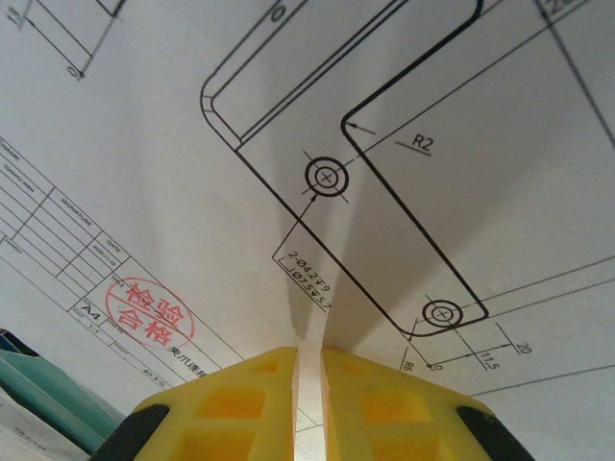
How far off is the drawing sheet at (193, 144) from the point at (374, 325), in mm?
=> 53 mm
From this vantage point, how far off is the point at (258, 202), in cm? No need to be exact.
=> 7 cm
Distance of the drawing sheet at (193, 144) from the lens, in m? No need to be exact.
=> 0.07 m
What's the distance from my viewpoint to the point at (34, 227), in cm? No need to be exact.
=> 10 cm
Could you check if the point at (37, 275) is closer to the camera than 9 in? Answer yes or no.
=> Yes
